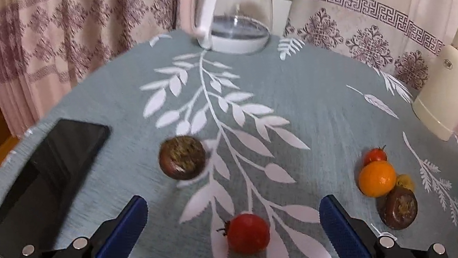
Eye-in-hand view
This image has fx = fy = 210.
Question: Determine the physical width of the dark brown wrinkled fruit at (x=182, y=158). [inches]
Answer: 1.6 in

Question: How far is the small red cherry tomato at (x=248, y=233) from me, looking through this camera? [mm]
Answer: 124 mm

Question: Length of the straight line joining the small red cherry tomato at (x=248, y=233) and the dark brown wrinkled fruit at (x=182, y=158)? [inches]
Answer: 3.0 in

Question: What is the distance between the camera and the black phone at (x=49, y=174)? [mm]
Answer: 135 mm

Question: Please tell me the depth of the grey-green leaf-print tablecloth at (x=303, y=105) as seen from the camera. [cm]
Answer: 27.1 cm

